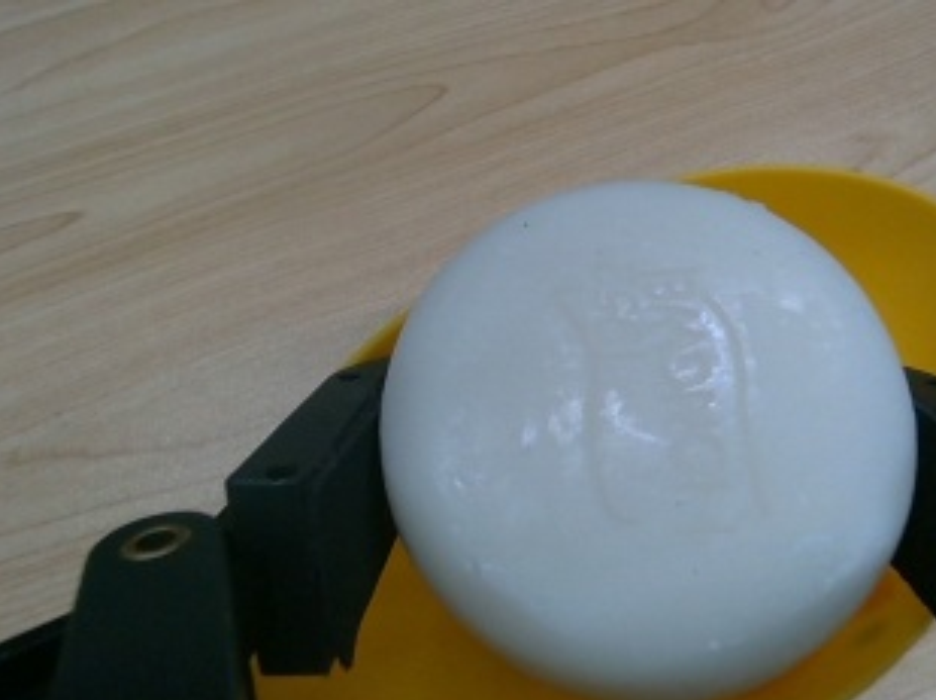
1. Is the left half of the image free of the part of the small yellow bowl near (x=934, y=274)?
Yes.
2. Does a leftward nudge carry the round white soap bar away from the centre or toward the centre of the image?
Toward the centre.
